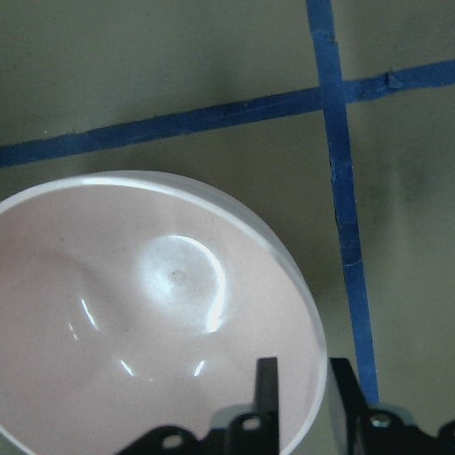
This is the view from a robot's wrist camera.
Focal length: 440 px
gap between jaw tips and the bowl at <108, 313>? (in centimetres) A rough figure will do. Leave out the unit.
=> 11
